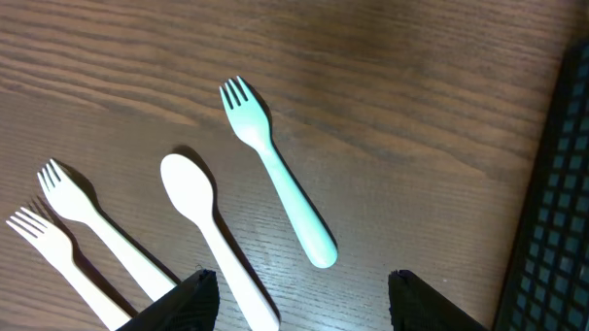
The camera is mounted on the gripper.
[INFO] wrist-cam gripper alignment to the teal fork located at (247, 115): Left 3.7cm, up 0.9cm.
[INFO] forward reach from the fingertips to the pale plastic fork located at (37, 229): 13.5cm.
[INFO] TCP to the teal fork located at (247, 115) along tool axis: 15.6cm.
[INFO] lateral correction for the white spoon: Left.
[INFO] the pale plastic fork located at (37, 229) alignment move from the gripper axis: Left 21.0cm, down 7.8cm.
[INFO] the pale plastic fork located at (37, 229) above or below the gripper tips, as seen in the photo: Above.
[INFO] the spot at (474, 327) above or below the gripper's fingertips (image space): Below.
